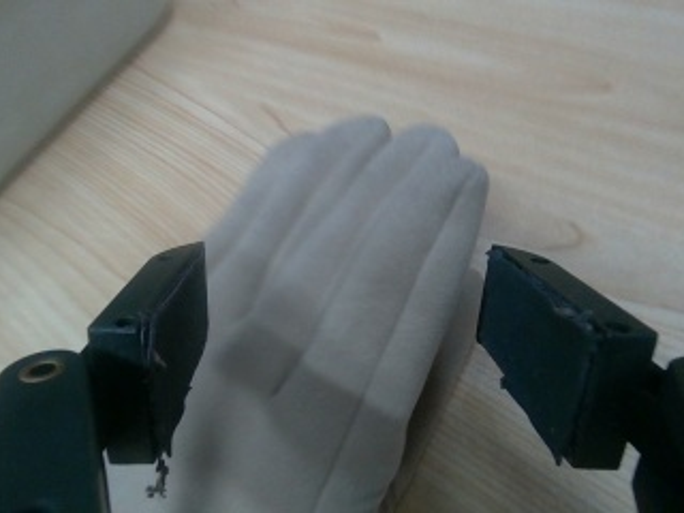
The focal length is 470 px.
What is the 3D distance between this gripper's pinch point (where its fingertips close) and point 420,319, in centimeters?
2.4

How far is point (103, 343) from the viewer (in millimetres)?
65

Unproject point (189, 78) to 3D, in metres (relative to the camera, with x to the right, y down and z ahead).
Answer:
(-0.079, -0.092, 0.232)

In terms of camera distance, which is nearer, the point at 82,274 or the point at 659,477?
the point at 659,477

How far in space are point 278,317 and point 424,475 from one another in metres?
0.058

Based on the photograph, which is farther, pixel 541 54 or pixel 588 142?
pixel 541 54

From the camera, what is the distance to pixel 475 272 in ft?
0.471

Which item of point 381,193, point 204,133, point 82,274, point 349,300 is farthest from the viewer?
point 204,133

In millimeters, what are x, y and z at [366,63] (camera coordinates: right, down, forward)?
(11, -87, 210)

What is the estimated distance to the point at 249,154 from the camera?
197mm

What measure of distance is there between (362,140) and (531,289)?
0.107m

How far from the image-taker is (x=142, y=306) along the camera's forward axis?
0.071m

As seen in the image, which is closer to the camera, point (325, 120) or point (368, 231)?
point (368, 231)

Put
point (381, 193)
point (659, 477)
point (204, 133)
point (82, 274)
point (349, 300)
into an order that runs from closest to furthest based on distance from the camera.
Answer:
point (659, 477) < point (349, 300) < point (381, 193) < point (82, 274) < point (204, 133)

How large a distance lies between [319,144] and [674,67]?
0.423 feet

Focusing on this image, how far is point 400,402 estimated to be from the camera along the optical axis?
106 mm

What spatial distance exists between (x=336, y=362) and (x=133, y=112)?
184 mm

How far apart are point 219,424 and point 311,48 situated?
181mm

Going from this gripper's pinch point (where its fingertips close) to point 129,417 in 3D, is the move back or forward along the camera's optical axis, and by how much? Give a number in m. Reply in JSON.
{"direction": "back", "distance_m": 0.045}

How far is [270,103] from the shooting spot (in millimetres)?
210

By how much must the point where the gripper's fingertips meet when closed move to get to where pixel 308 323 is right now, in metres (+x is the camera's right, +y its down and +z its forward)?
(-0.007, 0.010, 0.012)

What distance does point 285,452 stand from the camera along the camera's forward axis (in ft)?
0.334

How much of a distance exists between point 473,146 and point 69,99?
0.202 m

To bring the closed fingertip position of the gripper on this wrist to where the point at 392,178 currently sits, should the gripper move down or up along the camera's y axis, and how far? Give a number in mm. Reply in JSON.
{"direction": "up", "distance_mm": 36}

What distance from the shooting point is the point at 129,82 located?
0.241 m

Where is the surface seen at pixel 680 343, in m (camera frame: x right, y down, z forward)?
(0.090, 0.023, 0.132)

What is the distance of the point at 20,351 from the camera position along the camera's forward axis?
0.170m
